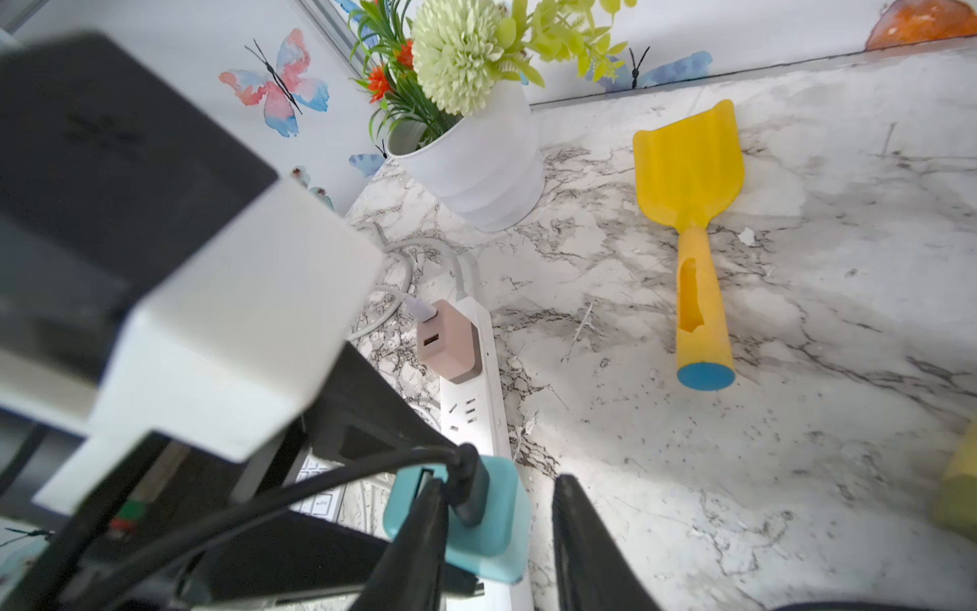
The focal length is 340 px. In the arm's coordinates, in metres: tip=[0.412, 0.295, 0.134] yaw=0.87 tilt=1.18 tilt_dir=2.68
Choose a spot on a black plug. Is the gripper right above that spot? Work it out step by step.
Black plug: pixel (470, 488)
Going straight down, the gripper lands at: (493, 498)
Error right in the image ≈ -0.006 m
Error up in the image ≈ 0.002 m
Image right, in the arm's axes = (cos(yaw), sin(yaw)) = (cos(0.87), sin(0.87)) = (0.645, 0.764)
Image up, in the arm's axes = (-sin(yaw), cos(yaw)) = (-0.764, 0.645)
Move = error right * image right + error up * image up = -0.006 * (0.645, 0.764) + 0.002 * (-0.764, 0.645) = (-0.005, -0.003) m
New position = tip + move = (0.412, 0.295) + (-0.005, -0.003) = (0.407, 0.292) m
Distance to move = sqrt((-0.005)^2 + (-0.003)^2) = 0.006 m
Lined up (within 0.02 m)? 0.006 < 0.02, so yes
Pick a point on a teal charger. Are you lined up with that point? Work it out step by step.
Teal charger: pixel (491, 524)
Going straight down, the gripper lands at: (493, 498)
Error right in the image ≈ -0.005 m
Error up in the image ≈ -0.005 m
Image right, in the arm's axes = (cos(yaw), sin(yaw)) = (cos(0.87), sin(0.87)) = (0.645, 0.764)
Image up, in the arm's axes = (-sin(yaw), cos(yaw)) = (-0.764, 0.645)
Move = error right * image right + error up * image up = -0.005 * (0.645, 0.764) + (-0.005) * (-0.764, 0.645) = (0.001, -0.007) m
New position = tip + move = (0.412, 0.295) + (0.001, -0.007) = (0.413, 0.288) m
Distance to move = sqrt(0.001^2 + (-0.007)^2) = 0.007 m
Lined up (within 0.02 m)? 0.007 < 0.02, so yes
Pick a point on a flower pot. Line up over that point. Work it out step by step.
Flower pot: pixel (476, 158)
Going straight down, the gripper lands at: (493, 498)
Error right in the image ≈ -0.036 m
Error up in the image ≈ 0.235 m
Image right, in the arm's axes = (cos(yaw), sin(yaw)) = (cos(0.87), sin(0.87)) = (0.645, 0.764)
Image up, in the arm's axes = (-sin(yaw), cos(yaw)) = (-0.764, 0.645)
Move = error right * image right + error up * image up = -0.036 * (0.645, 0.764) + 0.235 * (-0.764, 0.645) = (-0.203, 0.124) m
New position = tip + move = (0.412, 0.295) + (-0.203, 0.124) = (0.209, 0.419) m
Distance to move = sqrt((-0.203)^2 + 0.124^2) = 0.238 m
Already lined up (within 0.02 m)? 0.238 >= 0.02, so no
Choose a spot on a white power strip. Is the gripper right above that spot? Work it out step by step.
White power strip: pixel (470, 402)
Going straight down, the gripper lands at: (493, 498)
Error right in the image ≈ -0.077 m
Error up in the image ≈ 0.078 m
Image right, in the arm's axes = (cos(yaw), sin(yaw)) = (cos(0.87), sin(0.87)) = (0.645, 0.764)
Image up, in the arm's axes = (-sin(yaw), cos(yaw)) = (-0.764, 0.645)
Move = error right * image right + error up * image up = -0.077 * (0.645, 0.764) + 0.078 * (-0.764, 0.645) = (-0.109, -0.009) m
New position = tip + move = (0.412, 0.295) + (-0.109, -0.009) = (0.303, 0.286) m
Distance to move = sqrt((-0.109)^2 + (-0.009)^2) = 0.109 m
Lined up (within 0.02 m)? 0.109 >= 0.02, so no
